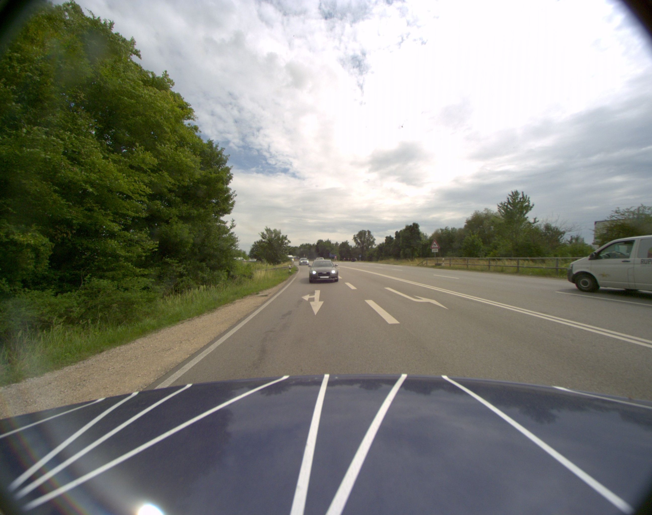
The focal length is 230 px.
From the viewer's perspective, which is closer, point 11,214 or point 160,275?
point 11,214

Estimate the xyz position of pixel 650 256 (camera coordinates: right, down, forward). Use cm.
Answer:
(942, -11, 667)

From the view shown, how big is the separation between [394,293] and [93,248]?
36.3 ft

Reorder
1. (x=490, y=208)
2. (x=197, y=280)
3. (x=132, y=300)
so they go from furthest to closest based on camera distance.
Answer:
(x=490, y=208) > (x=197, y=280) > (x=132, y=300)

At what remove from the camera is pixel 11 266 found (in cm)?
547

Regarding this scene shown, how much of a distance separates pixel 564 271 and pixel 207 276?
2018cm

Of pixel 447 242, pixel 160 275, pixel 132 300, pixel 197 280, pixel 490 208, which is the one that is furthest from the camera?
pixel 447 242

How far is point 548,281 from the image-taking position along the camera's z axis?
1260 cm

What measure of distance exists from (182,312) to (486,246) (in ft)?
158

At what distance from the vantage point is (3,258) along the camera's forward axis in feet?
16.9

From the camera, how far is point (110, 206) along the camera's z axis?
22.5ft

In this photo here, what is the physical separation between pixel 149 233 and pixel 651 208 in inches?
1200

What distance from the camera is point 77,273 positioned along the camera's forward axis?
317 inches

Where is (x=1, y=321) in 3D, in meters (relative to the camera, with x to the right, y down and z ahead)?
(-7.23, 1.36, 5.08)

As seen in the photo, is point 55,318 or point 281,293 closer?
point 55,318

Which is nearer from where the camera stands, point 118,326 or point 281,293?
point 118,326

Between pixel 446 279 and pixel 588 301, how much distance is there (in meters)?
7.62

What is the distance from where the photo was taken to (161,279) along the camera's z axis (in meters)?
10.5

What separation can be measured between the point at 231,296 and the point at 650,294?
14349 mm

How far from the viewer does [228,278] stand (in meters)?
14.3

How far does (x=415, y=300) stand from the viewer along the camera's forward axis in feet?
27.9

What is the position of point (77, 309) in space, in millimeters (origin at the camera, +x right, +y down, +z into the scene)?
(-6800, 1345, 6232)

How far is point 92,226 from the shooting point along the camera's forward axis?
22.3 feet
